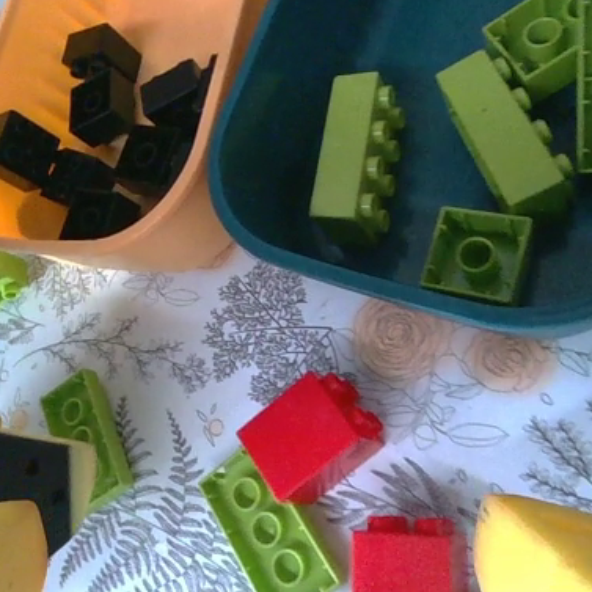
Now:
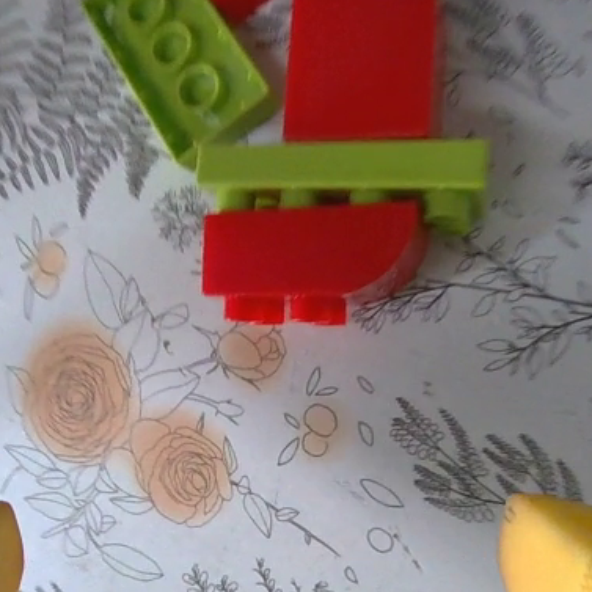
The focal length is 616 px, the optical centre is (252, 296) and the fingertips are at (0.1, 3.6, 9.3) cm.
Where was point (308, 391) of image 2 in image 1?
out of view
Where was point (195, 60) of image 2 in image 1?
[284, 545]
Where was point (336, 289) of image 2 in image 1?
out of view
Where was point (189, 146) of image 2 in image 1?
out of view
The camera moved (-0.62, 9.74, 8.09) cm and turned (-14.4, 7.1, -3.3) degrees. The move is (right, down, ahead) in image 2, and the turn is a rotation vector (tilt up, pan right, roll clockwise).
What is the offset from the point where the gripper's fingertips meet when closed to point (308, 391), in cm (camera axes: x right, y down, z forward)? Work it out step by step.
Same point in image 1: out of view, so can't triangulate
Depth by eye ≈ 16.0 cm
Right of the camera = (x - centre x) · depth / focal length = (308 - 252) · 16.0 / 616 = 1.5 cm
Down from the camera = (y - centre y) · depth / focal length = (391 - 296) · 16.0 / 616 = 2.5 cm
Offset = (right, down, depth) - fingertips = (1.5, 2.5, 16.0) - (0.1, 3.6, 9.3) = (1.4, -1.1, 6.7) cm
Would closing now pinch that exact spot? no
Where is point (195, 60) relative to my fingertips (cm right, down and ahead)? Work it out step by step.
Same point in image 1: (284, 545)
Lens distortion: small
Corrected for the turn = (284, 545) rotated by (14.4, -7.1, 3.3) degrees = (198, 378)
Disparity in y = 378 - 60 = 318 px
Pixels from centre = 378 - 296 = 82 px
Depth = (focal length · move down - pixels from centre · move ahead) / disparity = (616 · 9.74 - 82 · 8.09) / 318 = (5999.84 - 663.38) / 318 = 5336.46 / 318 = 16.8 cm
Right of the camera = (x - centre x) · depth / focal length = (195 - 252) · 16.8 / 616 = -1.6 cm
Down from the camera = (y - centre y) · depth / focal length = (60 - 296) · 16.8 / 616 = -6.4 cm
Offset = (right, down, depth) - fingertips = (-1.6, -6.4, 16.8) - (0.1, 3.6, 9.3) = (-1.7, -10.0, 7.5) cm
Would closing now pinch that exact spot? no
